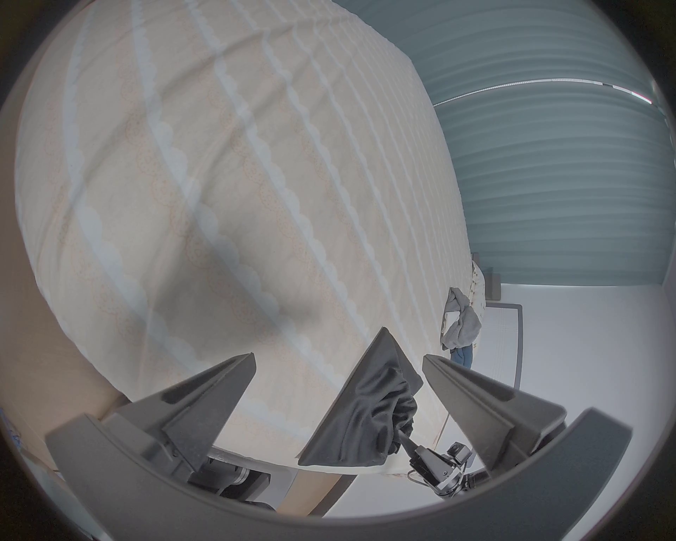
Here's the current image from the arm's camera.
> Estimate, in the real 3D scene, the distance from the surface at (346, 329) to the surface at (189, 285). [m] A rough figure will do. Leave out the unit.
0.18
> Now find how far the surface at (442, 193) is from the surface at (469, 212). [m] A rough figure will do. Leave out the unit.
0.98
> Who is nearer to the camera, the surface at (442, 193) or the surface at (189, 285)?
surface at (189, 285)
> Determine whether the surface at (346, 329) or the surface at (176, 268) is closer to the camera.
surface at (176, 268)
